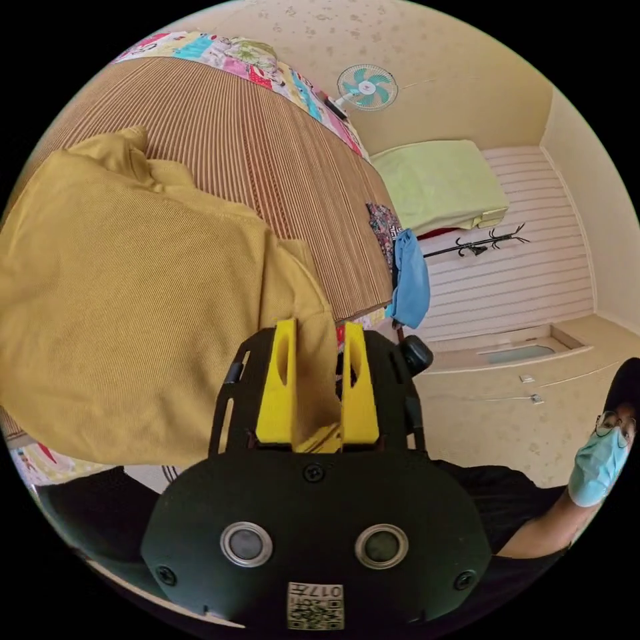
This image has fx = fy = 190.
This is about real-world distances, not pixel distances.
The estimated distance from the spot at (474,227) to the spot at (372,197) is 2.46 meters.
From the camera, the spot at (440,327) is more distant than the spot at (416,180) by 1.11 meters.
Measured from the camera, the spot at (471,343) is 2.76 meters away.
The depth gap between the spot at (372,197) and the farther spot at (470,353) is 1.62 meters.
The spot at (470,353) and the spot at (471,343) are 0.27 meters apart.
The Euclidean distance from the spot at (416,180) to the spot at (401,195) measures 0.32 meters.
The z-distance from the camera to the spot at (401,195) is 2.11 meters.
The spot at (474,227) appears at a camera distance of 2.12 meters.
